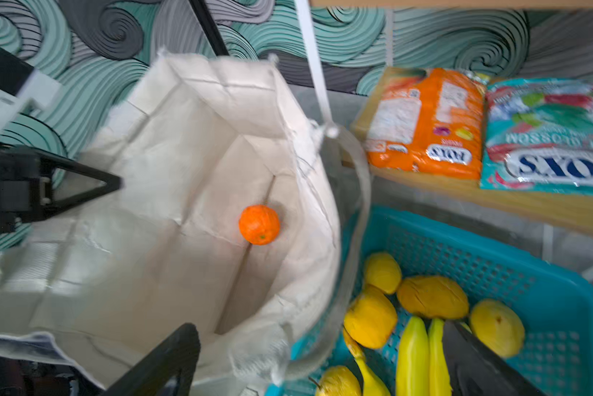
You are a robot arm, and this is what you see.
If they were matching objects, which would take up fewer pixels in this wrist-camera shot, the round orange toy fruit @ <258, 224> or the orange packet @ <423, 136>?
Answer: the round orange toy fruit
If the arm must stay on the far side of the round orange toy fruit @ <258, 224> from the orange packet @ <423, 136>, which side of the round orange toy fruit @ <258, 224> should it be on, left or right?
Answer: left
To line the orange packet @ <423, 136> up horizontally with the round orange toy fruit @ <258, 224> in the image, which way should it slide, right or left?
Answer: left
